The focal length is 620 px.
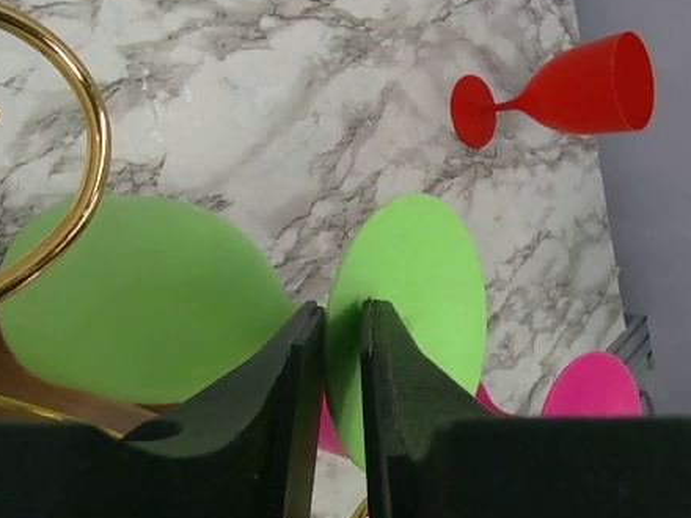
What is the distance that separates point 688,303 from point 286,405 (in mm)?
889

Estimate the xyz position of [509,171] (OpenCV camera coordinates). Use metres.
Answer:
(0.180, -0.096, 0.665)

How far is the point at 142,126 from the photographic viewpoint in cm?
39.3

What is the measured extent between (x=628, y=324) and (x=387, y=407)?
0.908 metres

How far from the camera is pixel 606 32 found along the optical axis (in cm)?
76.5

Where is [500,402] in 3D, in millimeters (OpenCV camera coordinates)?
(169, 156, 669)

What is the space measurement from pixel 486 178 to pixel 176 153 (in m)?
0.345

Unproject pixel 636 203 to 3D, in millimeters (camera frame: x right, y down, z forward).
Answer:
(401, -77, 825)

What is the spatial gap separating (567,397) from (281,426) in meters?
0.178

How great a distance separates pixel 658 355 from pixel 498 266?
411 millimetres

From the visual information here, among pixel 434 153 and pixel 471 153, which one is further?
pixel 471 153

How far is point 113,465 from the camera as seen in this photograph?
0.123 ft

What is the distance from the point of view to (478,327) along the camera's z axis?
18.7cm

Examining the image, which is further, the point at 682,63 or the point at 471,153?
the point at 682,63

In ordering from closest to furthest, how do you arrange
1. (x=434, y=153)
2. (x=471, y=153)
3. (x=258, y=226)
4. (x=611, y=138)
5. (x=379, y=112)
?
(x=258, y=226), (x=379, y=112), (x=434, y=153), (x=471, y=153), (x=611, y=138)

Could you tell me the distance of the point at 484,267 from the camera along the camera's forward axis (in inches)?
25.87

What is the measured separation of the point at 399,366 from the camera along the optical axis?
3.89 inches

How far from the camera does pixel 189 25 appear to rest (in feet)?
1.349

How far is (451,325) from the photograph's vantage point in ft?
0.580

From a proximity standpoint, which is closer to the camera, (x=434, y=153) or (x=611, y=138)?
(x=434, y=153)

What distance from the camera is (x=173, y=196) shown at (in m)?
0.409

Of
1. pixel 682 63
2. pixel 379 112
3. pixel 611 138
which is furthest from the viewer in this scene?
pixel 611 138

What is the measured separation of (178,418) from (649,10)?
820 mm
